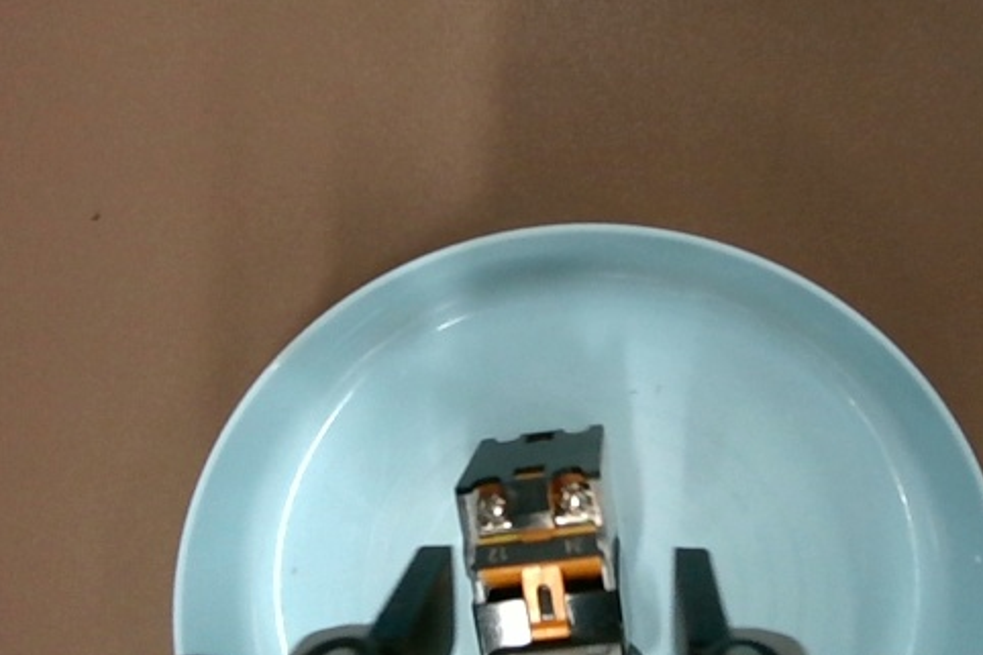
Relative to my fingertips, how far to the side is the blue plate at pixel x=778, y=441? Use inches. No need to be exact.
2 inches to the right
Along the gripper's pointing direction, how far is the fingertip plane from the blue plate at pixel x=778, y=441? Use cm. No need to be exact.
2 centimeters
